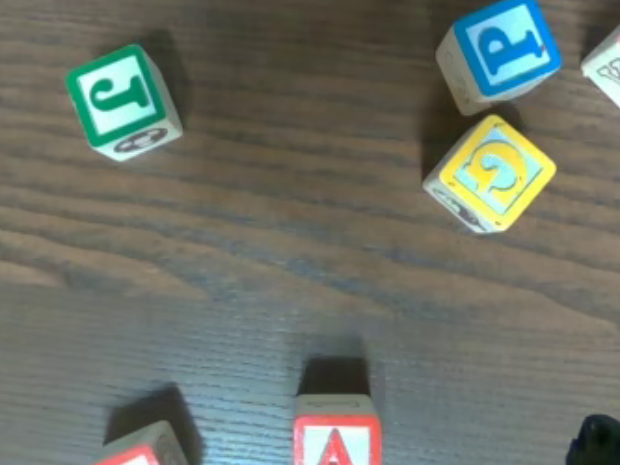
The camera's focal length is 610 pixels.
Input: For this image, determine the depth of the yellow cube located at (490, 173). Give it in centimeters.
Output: It's about 21.2 cm away.
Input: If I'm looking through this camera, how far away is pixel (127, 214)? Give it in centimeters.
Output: Pixel (127, 214) sits about 24.0 cm away.
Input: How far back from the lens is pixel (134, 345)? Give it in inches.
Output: That's 9.4 in.
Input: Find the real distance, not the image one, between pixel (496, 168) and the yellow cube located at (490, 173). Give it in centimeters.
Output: About 0.3 cm apart.
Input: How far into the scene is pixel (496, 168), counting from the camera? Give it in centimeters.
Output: I'd say 21.2 cm.
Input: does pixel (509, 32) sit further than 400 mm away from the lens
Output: No
